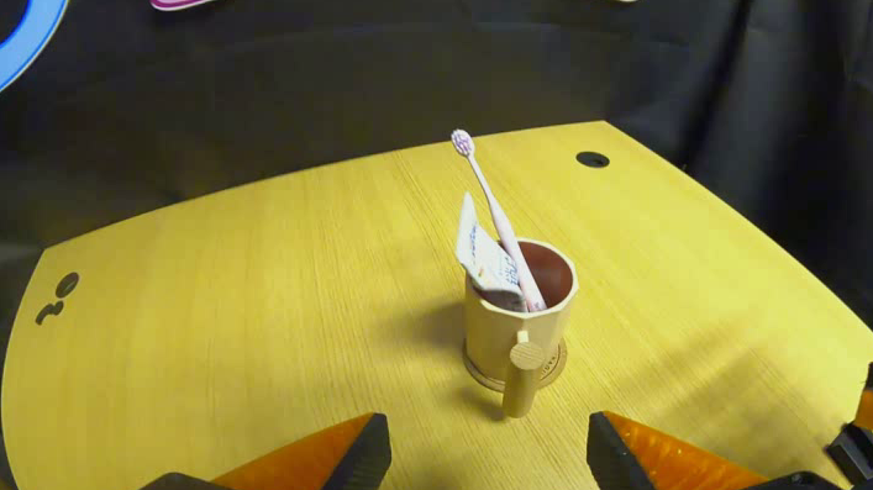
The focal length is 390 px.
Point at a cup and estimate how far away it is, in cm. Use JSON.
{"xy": [526, 364], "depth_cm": 21.4}
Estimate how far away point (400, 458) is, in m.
0.257
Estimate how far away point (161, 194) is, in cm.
42.1
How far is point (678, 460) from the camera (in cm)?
9.4
